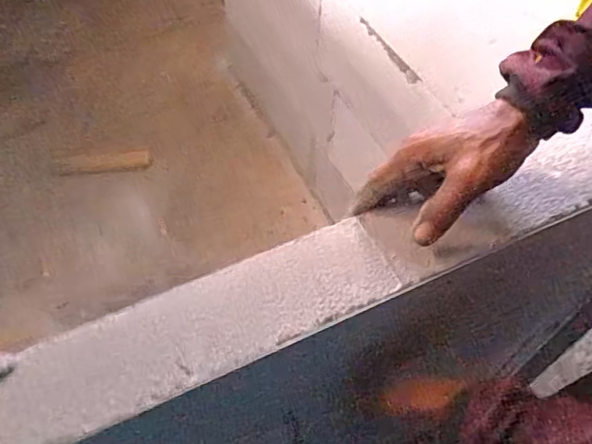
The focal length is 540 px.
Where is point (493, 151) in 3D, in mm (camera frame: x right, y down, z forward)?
(138, -49, 377)

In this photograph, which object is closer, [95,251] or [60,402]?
[60,402]

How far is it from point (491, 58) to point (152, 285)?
1.240 meters

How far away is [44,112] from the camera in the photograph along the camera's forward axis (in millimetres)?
1488

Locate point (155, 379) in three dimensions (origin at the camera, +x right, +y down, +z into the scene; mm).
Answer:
(-94, 105, 362)

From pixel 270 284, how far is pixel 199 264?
4.344 ft

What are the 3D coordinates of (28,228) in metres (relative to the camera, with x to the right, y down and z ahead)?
(-0.735, 0.018, 1.488)

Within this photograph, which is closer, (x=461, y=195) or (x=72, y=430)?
(x=72, y=430)

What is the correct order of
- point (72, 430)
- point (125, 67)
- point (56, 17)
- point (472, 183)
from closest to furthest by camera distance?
point (72, 430) < point (472, 183) < point (56, 17) < point (125, 67)

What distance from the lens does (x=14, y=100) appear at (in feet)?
4.723

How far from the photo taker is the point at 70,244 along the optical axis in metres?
1.555

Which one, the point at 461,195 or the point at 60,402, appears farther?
the point at 461,195

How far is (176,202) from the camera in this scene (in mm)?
1635

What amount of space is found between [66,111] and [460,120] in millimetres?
1372

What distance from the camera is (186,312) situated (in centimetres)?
38.8

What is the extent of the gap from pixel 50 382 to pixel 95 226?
128.5cm

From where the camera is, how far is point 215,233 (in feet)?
5.535

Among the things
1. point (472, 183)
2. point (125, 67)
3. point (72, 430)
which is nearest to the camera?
point (72, 430)

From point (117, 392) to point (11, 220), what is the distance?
4.214 feet

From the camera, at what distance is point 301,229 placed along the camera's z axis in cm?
156.9

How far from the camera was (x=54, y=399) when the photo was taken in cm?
35.2

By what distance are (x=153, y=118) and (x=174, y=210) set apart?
281 millimetres

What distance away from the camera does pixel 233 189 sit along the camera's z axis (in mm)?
1622
